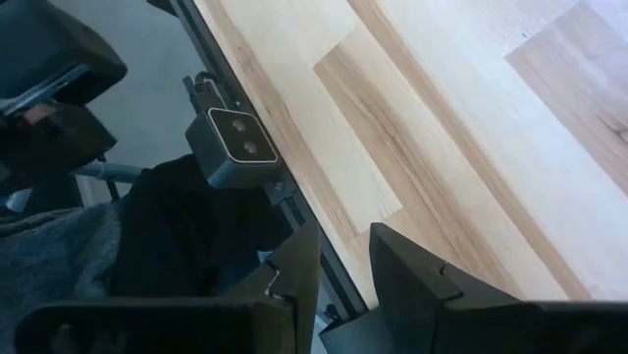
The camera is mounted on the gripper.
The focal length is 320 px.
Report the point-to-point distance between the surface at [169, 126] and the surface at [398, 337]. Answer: 170.6 cm
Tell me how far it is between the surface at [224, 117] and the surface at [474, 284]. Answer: 17.8 cm
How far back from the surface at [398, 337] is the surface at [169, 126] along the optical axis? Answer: 150.1 cm
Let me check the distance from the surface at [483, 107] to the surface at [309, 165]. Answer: 11.2 cm
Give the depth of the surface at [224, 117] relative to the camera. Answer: 20.4 cm
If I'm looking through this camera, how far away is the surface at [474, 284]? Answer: 6.4 cm
